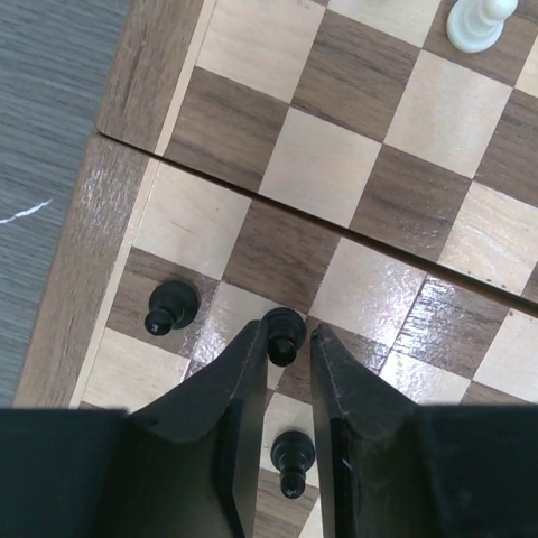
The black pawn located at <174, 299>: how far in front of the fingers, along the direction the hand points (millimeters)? 9 mm.
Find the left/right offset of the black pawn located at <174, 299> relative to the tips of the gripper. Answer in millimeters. Left 35 mm.
